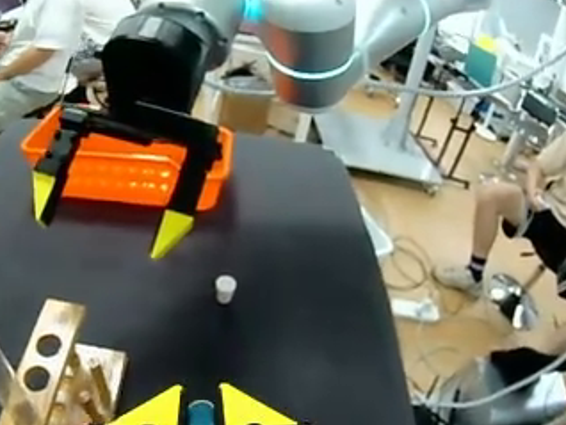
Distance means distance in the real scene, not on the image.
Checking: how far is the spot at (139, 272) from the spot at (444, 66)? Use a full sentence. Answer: The straight-line distance between the spot at (139, 272) and the spot at (444, 66) is 2.57m.
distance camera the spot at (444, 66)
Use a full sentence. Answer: The photo places the spot at (444, 66) at a depth of 2.33m.
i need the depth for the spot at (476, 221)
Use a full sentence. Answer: The estimated depth of the spot at (476, 221) from the camera is 1.55m.
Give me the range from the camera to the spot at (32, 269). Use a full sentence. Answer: In this image, the depth of the spot at (32, 269) is roughly 0.38m.
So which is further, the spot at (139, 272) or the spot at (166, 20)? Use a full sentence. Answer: From the camera's viewpoint, the farther of the spot at (139, 272) and the spot at (166, 20) is the spot at (139, 272).
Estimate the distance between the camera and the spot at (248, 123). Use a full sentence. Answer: The camera depth at the spot at (248, 123) is 2.33m.
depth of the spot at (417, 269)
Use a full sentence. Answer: The camera is separated from the spot at (417, 269) by 1.74m.
